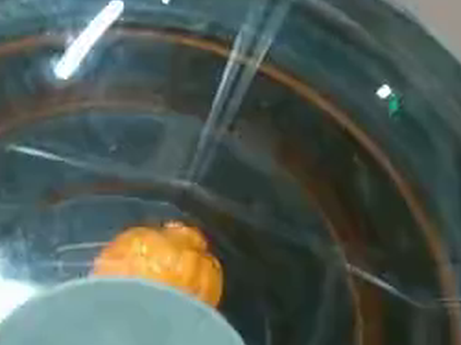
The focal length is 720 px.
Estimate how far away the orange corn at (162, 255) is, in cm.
23.0
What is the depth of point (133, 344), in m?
0.15
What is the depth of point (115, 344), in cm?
14.7
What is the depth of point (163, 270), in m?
0.22
